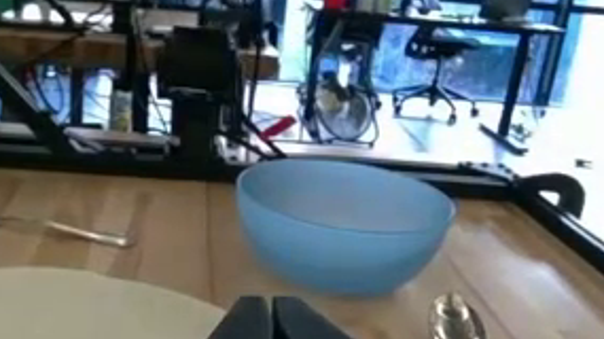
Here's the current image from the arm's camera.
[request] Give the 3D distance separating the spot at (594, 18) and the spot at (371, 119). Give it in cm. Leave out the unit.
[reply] 158.6
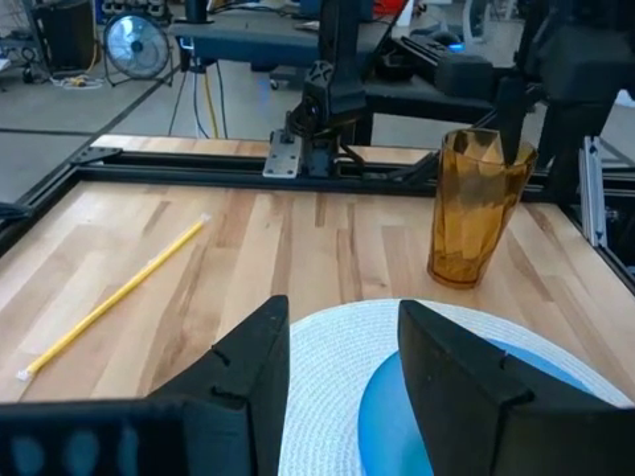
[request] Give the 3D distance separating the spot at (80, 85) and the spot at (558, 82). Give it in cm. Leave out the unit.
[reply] 414.3
